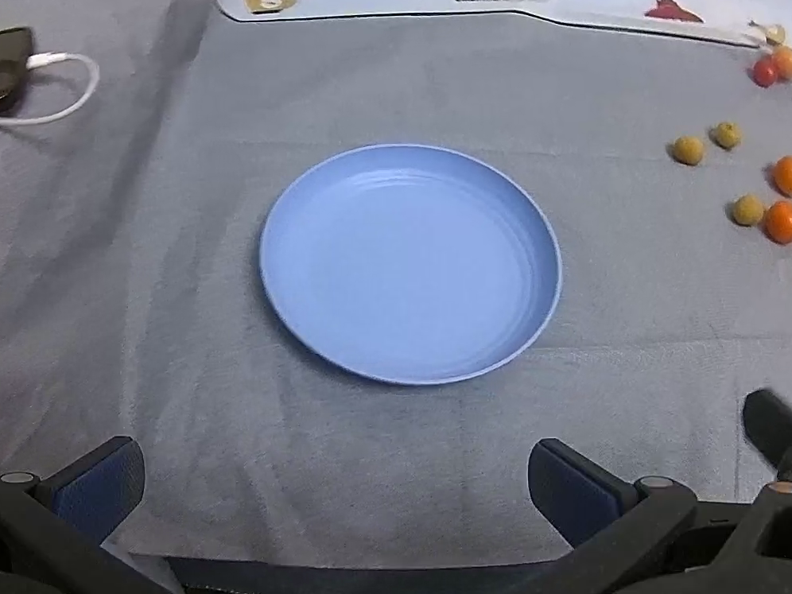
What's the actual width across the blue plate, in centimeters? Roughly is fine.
20 centimeters
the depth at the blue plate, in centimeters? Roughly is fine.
39 centimeters
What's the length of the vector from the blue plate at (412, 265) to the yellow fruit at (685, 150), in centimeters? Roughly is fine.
28 centimeters
